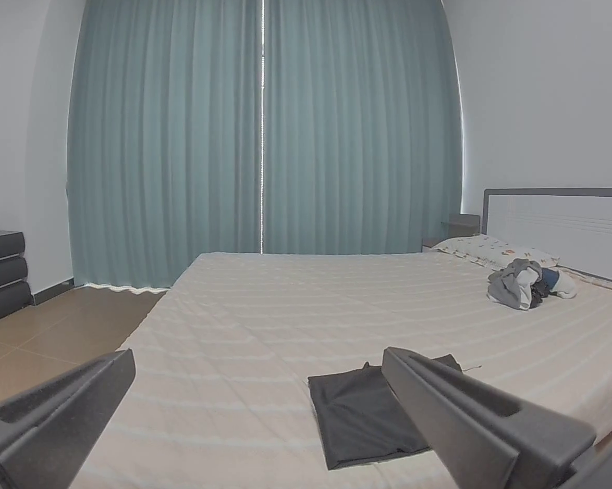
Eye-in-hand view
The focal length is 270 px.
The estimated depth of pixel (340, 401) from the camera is 0.419 meters.
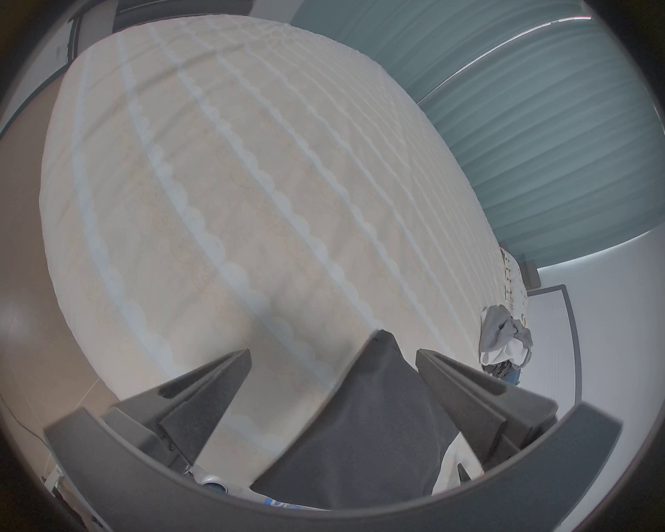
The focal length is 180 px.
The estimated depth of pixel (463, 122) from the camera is 0.893 meters.
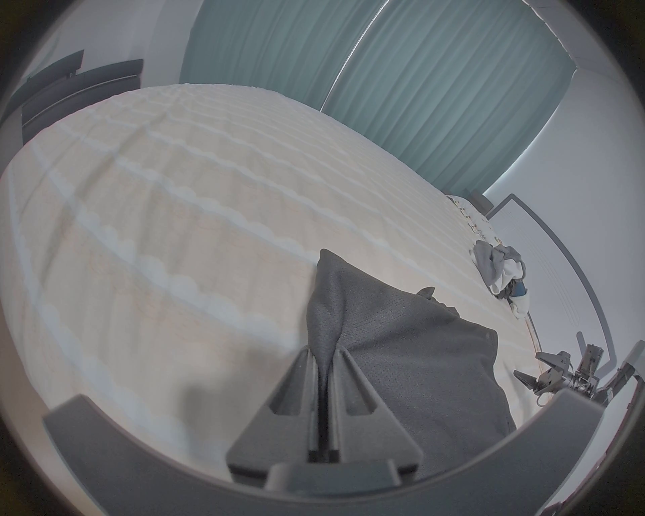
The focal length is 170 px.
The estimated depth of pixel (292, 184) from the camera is 0.216 meters.
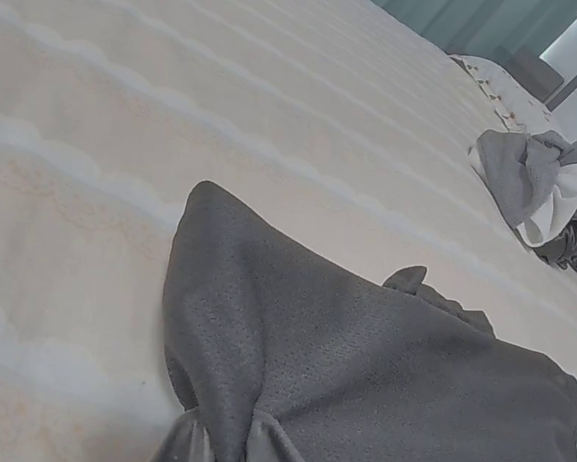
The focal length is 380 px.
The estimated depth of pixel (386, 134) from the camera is 0.353 meters.
